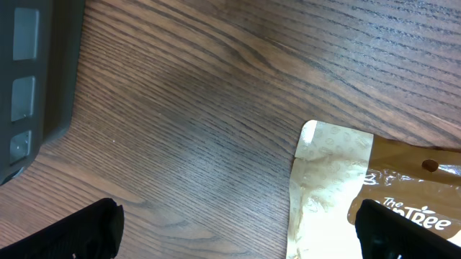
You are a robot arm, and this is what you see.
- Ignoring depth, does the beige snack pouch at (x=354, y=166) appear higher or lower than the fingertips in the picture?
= higher
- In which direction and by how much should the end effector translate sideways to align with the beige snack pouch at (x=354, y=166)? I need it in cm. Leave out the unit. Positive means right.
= 8.4
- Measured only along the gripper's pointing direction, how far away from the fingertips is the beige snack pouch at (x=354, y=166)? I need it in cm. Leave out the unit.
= 6.0
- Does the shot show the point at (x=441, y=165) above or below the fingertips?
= above
